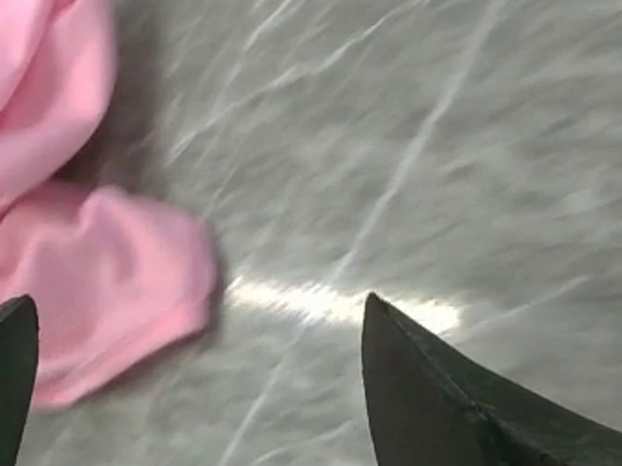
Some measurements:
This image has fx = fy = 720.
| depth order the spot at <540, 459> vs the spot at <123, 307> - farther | spot at <123, 307> |
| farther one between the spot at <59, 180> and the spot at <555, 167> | spot at <59, 180> |
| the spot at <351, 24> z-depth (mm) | 345 |
